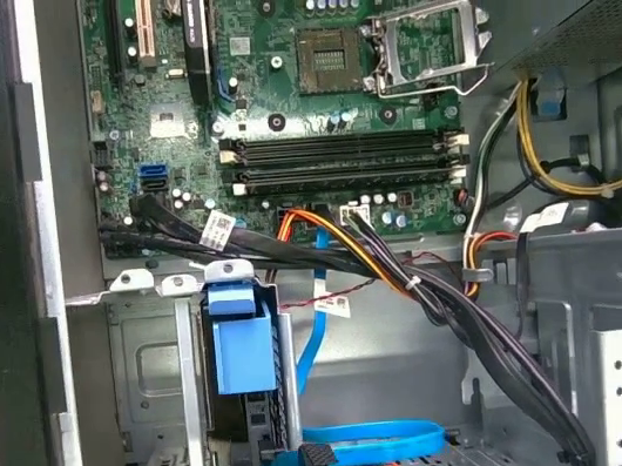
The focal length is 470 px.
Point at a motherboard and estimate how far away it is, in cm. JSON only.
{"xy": [235, 108], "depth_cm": 30.2}
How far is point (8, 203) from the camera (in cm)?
14.4
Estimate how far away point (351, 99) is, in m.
0.31
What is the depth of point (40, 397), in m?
0.15
